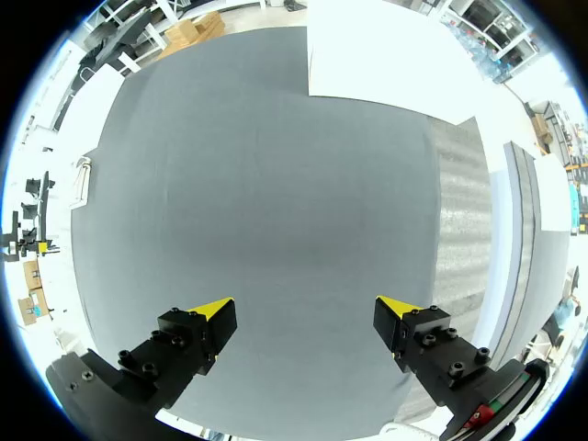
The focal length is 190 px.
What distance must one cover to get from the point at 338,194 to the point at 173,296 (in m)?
0.389

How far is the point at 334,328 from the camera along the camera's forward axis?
324mm

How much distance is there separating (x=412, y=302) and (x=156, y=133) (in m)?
0.678

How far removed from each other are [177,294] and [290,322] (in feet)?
0.784

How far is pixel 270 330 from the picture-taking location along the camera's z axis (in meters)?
0.323

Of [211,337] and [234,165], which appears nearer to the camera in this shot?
[211,337]

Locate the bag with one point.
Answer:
(82, 177)

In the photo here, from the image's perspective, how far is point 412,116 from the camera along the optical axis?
324 millimetres

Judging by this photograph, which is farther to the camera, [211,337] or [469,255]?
[469,255]

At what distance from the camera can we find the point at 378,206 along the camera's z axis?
324 millimetres

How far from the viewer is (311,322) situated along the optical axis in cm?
32.4

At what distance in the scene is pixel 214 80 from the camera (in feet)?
1.046

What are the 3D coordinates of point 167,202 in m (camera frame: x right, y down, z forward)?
(-0.279, -0.052, 0.320)

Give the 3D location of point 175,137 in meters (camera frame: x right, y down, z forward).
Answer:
(-0.283, -0.198, 0.319)

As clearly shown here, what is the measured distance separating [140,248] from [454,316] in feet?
2.452

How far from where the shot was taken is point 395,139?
32.4 cm

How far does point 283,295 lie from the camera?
1.061 feet

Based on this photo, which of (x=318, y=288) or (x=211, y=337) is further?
(x=318, y=288)
